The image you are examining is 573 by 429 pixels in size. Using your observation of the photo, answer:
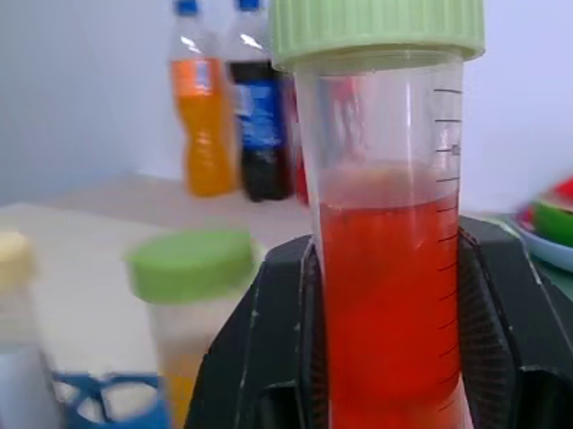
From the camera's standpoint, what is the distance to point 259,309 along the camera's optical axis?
0.254ft

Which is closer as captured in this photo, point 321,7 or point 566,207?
point 321,7

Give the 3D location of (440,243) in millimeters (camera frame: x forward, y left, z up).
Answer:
(85, -23, -4)

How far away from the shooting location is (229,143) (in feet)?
2.557

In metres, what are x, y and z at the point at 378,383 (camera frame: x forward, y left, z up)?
(0.089, -0.015, -0.027)

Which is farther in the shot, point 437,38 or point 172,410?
point 172,410

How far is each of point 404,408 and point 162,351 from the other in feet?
0.307

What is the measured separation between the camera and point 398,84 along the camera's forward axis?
0.078 metres

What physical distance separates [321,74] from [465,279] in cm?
3.7

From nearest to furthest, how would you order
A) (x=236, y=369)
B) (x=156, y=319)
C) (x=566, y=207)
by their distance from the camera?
(x=236, y=369)
(x=156, y=319)
(x=566, y=207)

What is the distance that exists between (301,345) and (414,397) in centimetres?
3.0

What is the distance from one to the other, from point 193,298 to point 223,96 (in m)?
0.625

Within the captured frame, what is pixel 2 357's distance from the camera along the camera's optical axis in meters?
0.178

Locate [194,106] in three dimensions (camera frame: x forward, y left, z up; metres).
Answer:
(0.744, 0.113, 0.136)

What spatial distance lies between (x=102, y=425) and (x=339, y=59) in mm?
178

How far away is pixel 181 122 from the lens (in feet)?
2.505

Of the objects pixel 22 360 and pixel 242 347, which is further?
pixel 22 360

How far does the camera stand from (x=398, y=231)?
82mm

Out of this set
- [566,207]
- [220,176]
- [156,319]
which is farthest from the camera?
[220,176]

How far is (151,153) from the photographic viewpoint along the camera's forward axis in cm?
90.4

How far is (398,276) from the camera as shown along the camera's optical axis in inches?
3.30

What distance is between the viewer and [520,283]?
0.075 m
